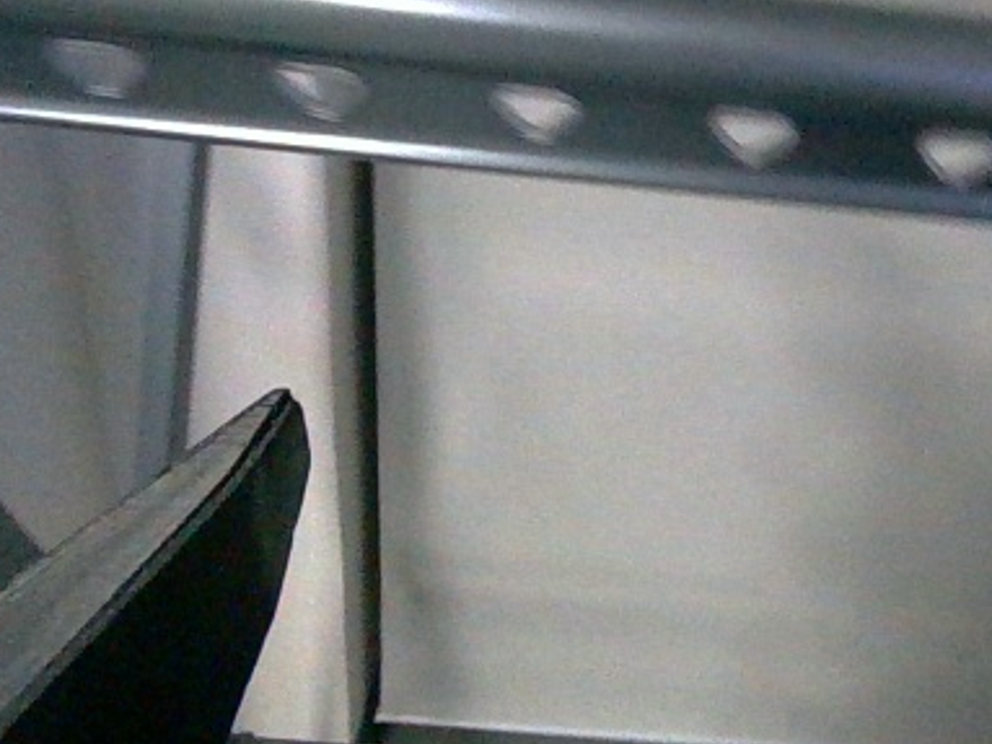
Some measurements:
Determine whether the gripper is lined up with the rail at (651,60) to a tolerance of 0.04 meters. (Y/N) Y.
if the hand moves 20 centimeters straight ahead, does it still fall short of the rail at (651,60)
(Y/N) N.
